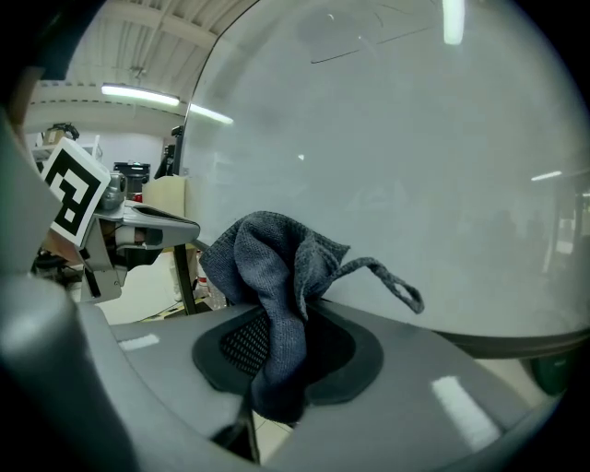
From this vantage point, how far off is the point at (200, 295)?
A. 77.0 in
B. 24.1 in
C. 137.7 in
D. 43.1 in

D.

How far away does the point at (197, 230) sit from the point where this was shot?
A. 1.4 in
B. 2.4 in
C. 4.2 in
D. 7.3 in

D.

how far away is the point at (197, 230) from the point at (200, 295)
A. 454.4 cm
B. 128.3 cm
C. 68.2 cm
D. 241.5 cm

B.

